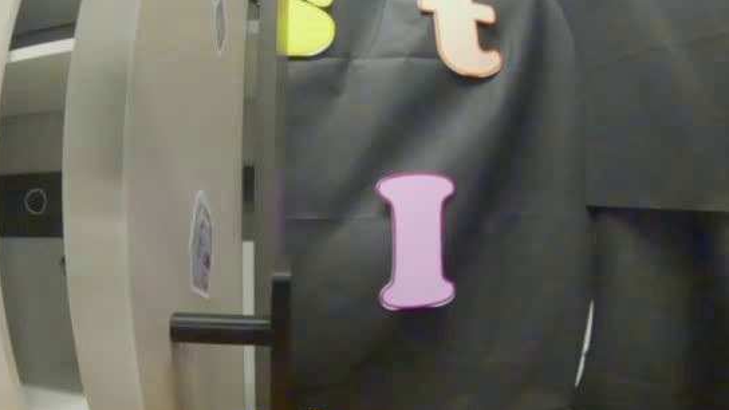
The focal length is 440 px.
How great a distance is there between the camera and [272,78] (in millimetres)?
324

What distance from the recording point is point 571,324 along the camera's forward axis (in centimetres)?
96.0

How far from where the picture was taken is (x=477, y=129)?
3.083 ft

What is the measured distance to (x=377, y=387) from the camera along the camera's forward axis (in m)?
0.903

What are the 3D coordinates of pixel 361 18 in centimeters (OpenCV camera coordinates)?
(1.0, -49.9, 92.6)

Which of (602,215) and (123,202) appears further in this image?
(602,215)

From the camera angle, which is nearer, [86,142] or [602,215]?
[86,142]

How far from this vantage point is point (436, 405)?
928 millimetres

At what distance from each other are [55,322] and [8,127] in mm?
420

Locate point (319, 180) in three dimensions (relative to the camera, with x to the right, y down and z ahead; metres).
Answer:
(-0.091, -0.059, 0.884)

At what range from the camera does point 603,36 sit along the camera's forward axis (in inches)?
34.85

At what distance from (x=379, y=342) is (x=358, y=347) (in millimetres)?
50

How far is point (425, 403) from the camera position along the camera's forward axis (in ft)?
3.030

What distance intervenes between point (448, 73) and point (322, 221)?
486mm

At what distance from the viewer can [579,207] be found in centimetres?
96.5

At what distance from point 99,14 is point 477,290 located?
37.81 inches

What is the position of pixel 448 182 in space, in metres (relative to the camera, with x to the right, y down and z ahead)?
(0.183, -0.056, 0.922)

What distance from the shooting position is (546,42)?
997 millimetres

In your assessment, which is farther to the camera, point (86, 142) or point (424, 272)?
point (424, 272)

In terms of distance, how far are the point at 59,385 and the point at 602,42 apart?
4.600 ft

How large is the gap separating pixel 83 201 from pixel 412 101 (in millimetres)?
891
